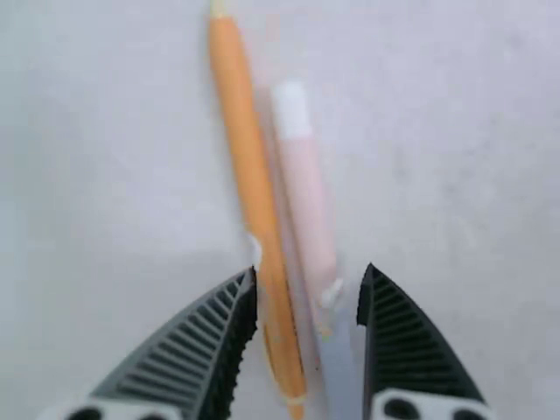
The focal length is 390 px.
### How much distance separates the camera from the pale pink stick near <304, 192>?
13 cm

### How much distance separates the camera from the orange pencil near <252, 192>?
13 cm

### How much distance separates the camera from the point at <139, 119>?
14 cm

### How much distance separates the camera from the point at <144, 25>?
13 cm

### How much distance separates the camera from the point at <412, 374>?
9 cm

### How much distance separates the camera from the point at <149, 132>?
14 cm

